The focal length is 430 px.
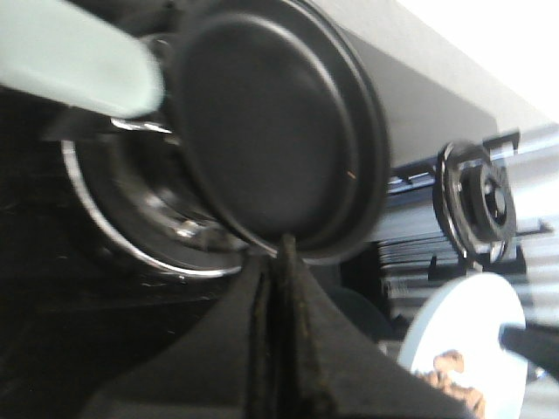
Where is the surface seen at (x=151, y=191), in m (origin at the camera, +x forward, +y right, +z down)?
(0.249, -0.075, 0.001)

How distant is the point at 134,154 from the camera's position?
24.3cm

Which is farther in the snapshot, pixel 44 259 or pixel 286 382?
pixel 44 259

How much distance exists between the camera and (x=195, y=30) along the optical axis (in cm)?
23.0

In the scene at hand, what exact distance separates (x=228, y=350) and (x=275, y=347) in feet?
0.09

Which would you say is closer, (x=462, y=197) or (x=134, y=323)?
(x=134, y=323)

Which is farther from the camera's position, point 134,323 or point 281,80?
point 281,80

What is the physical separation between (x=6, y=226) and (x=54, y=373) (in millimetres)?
76

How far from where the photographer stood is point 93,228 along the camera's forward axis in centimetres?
23.9

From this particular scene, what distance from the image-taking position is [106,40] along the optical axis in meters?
0.15

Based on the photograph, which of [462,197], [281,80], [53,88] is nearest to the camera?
[53,88]

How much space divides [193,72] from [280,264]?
0.493 ft

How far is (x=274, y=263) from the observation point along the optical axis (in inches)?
4.53

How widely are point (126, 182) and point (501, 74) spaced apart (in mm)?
800

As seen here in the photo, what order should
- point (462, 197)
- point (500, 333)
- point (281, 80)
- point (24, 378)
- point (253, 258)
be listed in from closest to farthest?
1. point (253, 258)
2. point (24, 378)
3. point (281, 80)
4. point (500, 333)
5. point (462, 197)

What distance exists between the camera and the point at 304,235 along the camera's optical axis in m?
0.25

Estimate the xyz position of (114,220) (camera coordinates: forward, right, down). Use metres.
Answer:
(0.237, -0.091, 0.017)

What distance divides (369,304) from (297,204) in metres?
0.17

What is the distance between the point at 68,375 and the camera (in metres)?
0.21

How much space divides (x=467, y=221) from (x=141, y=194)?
42.1cm

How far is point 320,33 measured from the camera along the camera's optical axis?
0.29 metres

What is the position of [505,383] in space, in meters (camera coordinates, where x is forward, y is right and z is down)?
(0.393, 0.205, 0.176)

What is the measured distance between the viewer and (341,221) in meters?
0.27
